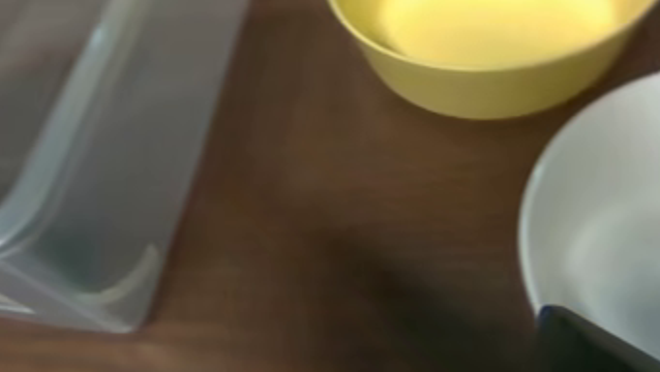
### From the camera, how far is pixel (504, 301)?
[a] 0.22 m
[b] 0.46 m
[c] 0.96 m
a

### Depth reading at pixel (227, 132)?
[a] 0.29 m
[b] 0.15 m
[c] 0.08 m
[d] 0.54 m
a

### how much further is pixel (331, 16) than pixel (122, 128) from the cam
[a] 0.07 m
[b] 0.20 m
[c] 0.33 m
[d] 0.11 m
d

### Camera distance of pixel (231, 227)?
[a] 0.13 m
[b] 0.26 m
b

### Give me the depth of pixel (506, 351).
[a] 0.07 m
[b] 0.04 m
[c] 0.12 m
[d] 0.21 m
d

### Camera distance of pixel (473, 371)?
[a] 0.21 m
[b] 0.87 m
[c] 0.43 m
a

